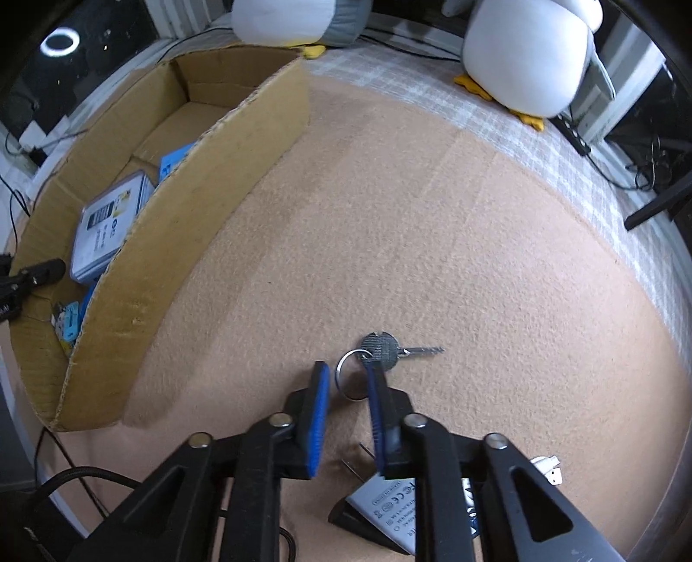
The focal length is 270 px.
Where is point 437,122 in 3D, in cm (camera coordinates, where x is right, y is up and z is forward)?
(7.2, 14.2, 17.0)

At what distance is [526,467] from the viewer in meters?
0.051

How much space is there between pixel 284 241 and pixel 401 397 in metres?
0.102

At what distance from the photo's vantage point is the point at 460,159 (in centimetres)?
16.2

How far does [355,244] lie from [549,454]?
18.6cm

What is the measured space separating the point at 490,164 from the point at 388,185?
8.9 centimetres

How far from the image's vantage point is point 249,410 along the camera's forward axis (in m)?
0.124

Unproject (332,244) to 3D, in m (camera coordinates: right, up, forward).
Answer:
(-0.008, 0.031, 0.145)

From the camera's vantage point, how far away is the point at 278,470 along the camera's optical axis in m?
0.063

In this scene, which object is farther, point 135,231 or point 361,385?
point 361,385

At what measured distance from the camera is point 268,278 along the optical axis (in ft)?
0.460

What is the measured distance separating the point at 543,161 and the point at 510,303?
6.18 inches

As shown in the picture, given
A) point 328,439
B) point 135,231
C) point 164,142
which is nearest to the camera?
point 135,231

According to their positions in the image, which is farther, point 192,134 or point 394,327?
point 192,134

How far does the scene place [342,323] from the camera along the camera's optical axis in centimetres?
13.5

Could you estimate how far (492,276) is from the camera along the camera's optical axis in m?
0.141

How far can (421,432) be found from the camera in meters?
0.071
